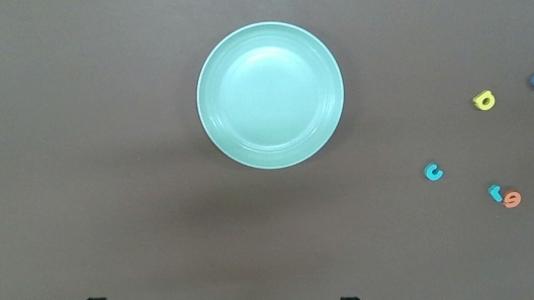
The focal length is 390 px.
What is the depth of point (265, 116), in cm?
55.2
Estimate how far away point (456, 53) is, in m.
0.546
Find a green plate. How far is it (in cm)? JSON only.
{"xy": [270, 96], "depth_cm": 54.7}
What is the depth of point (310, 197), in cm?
58.9
